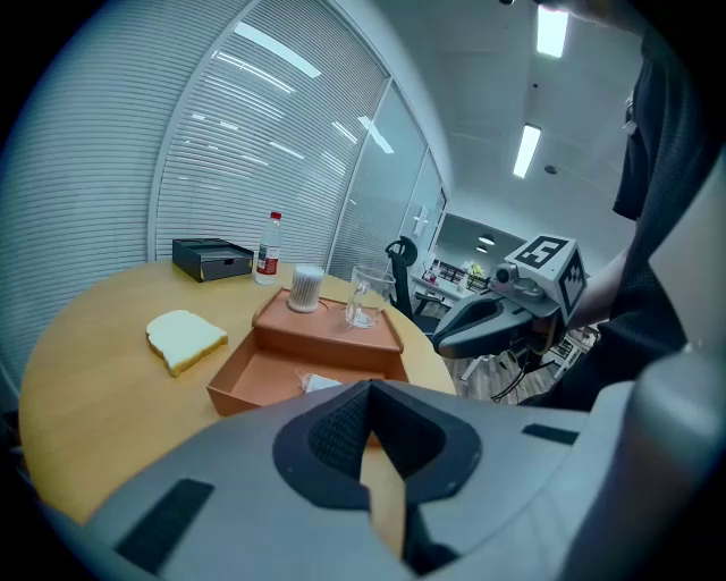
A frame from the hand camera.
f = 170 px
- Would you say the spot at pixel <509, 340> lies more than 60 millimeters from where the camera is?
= yes
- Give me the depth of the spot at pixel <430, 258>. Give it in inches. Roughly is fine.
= 65
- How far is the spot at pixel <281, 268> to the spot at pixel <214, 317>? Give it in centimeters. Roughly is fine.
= 47
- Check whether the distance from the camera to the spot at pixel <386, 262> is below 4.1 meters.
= yes
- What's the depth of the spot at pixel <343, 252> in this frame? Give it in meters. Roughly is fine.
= 1.41
